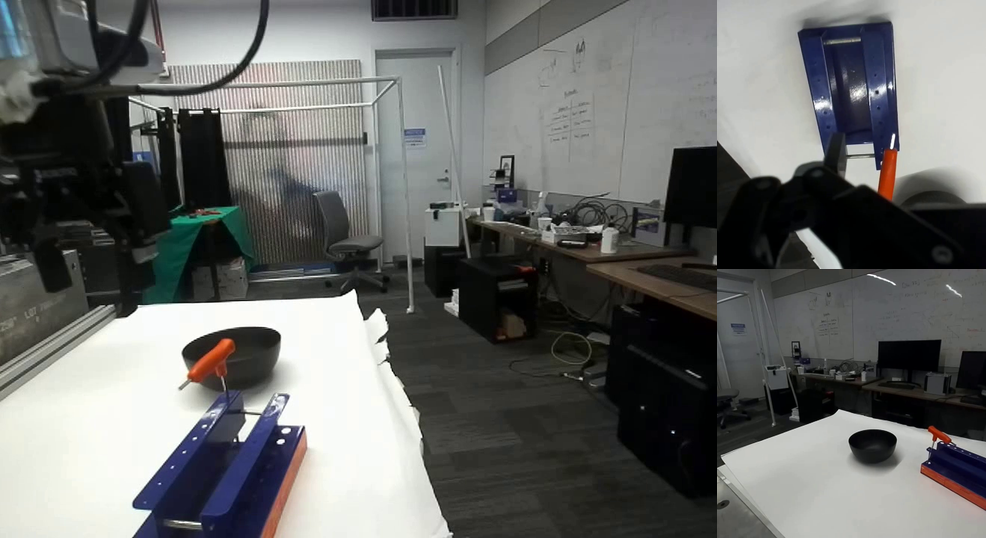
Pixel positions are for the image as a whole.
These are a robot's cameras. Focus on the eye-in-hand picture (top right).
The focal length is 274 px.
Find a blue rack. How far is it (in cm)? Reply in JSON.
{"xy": [850, 86], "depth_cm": 40.5}
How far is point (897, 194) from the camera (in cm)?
52.6
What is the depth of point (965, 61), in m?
0.423
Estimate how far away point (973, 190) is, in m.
0.521
